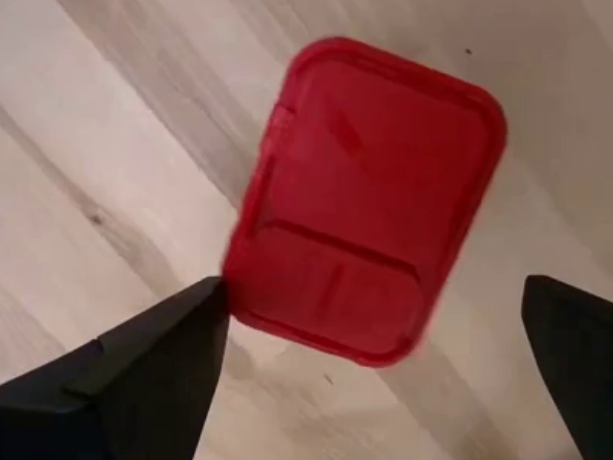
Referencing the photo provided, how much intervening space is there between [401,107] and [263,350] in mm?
130

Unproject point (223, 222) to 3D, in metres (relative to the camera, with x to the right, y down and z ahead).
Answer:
(-0.031, -0.003, 0.187)

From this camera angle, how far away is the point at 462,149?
0.315 ft

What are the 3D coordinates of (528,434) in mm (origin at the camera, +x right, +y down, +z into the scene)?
(91, 84, 201)

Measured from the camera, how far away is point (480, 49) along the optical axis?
168 mm

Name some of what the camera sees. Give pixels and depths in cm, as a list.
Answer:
- lone red-topped box [364,199]: 10.0 cm

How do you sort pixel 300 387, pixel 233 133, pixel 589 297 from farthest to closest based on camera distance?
pixel 300 387 → pixel 233 133 → pixel 589 297

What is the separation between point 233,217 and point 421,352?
9.0 centimetres

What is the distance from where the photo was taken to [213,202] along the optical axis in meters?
0.186

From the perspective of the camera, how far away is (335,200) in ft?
0.330

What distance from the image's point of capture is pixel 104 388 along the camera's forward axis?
62 millimetres

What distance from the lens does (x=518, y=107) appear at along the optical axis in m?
0.172

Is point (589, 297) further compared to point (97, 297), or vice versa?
point (97, 297)

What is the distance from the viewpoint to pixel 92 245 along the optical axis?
0.192 metres

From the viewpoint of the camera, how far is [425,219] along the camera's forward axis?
3.92 inches

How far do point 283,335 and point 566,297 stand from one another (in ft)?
0.190

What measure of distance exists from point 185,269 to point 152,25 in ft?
0.292

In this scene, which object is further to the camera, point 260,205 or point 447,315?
point 447,315
